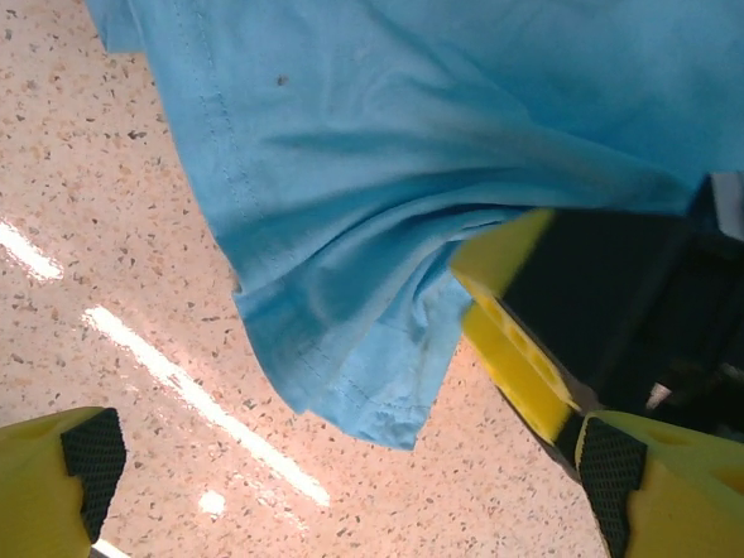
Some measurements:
For pointing at the blue cloth near x=372, y=106, the required shift in the wrist image is up.
Along the tool axis, the blue cloth near x=372, y=106 sits beyond the tool tip by 13.7 cm.
The left-right offset of the blue cloth near x=372, y=106 with respect to the end effector is 0.9 cm to the right.
